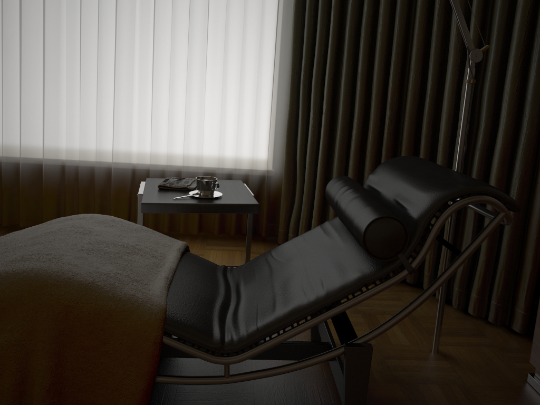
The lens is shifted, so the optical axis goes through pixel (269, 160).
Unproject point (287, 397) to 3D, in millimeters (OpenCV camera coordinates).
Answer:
(59, 793, 1557)

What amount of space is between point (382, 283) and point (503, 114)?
48.5 inches

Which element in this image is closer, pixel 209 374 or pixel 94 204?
pixel 209 374

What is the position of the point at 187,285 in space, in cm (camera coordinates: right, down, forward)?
(-27, 40, 151)

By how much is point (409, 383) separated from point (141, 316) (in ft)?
3.39

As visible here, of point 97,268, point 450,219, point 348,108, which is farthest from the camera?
point 348,108

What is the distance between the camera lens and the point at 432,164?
61.8 inches

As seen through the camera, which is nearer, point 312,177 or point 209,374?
point 209,374

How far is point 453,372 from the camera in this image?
1.77 meters

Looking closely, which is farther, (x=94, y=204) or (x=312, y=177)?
(x=94, y=204)

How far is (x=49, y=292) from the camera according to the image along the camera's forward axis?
1.19 meters

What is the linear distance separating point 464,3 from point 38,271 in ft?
6.86

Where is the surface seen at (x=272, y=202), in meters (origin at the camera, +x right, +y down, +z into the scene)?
(0.02, 0.28, 3.09)

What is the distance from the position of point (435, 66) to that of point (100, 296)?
6.14ft

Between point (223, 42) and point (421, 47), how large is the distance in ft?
3.95

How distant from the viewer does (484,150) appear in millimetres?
2150

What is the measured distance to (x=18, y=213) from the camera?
3015 millimetres

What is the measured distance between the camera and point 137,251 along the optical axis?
152 centimetres

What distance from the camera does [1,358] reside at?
118 cm

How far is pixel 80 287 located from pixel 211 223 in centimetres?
191

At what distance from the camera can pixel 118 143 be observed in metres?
2.95

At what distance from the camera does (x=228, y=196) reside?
2.11 m

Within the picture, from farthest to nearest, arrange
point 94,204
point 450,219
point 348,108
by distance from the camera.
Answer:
1. point 94,204
2. point 348,108
3. point 450,219
